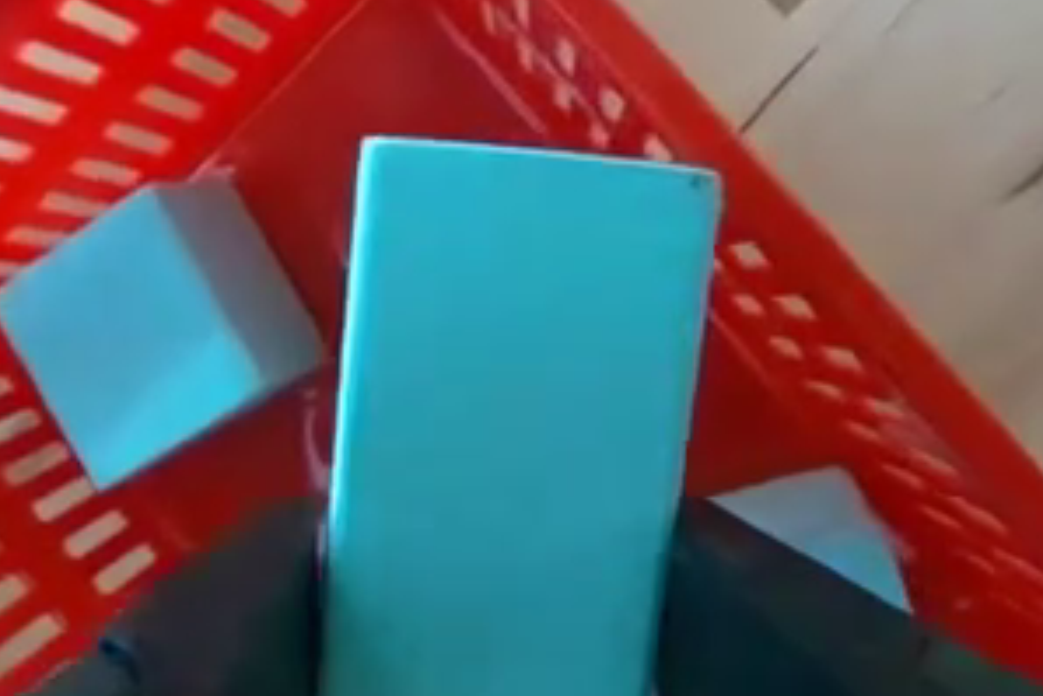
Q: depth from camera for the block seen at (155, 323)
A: Roughly 14.4 cm from the viewpoint.
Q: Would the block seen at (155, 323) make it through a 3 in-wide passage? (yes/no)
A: Yes
